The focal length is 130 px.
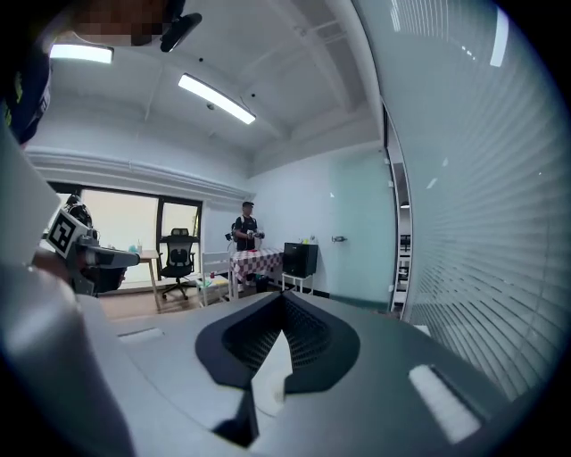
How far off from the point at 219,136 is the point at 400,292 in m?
4.571

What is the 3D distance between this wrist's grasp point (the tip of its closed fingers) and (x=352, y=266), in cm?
205.6

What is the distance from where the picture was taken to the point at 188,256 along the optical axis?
7.352ft

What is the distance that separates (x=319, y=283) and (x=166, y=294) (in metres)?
2.667

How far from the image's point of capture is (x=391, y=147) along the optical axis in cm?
147.8

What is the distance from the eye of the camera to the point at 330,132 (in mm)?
2161

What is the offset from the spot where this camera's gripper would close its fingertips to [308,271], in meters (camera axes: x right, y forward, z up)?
(0.347, 1.818, -0.626)

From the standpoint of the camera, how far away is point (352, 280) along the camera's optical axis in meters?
1.797

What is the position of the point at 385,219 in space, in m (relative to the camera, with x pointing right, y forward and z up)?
(1.358, 1.572, 0.094)

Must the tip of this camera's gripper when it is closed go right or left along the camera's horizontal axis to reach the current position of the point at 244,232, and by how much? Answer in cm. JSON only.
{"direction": "left", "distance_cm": 76.9}

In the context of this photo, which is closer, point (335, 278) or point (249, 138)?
point (335, 278)

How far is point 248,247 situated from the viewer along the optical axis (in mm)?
2501

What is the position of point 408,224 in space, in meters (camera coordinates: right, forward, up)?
(1.599, 1.394, 0.020)

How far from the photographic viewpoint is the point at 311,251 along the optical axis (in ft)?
6.580

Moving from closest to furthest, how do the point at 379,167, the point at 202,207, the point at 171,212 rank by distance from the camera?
the point at 379,167 < the point at 171,212 < the point at 202,207

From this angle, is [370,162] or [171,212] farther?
[171,212]

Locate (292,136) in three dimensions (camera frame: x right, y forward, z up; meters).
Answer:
(0.155, 2.704, 2.027)

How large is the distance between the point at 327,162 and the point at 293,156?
831mm

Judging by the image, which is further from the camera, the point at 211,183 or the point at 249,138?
the point at 249,138

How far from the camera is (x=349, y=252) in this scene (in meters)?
1.864

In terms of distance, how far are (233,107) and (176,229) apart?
2356 millimetres

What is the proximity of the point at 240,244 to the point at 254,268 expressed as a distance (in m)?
0.854

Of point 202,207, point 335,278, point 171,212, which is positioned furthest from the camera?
point 202,207

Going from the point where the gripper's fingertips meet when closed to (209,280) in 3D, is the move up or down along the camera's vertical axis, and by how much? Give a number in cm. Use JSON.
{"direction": "down", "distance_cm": 69.1}

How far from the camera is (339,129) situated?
2.060 meters

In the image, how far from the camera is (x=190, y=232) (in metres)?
2.724

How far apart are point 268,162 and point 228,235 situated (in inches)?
77.33
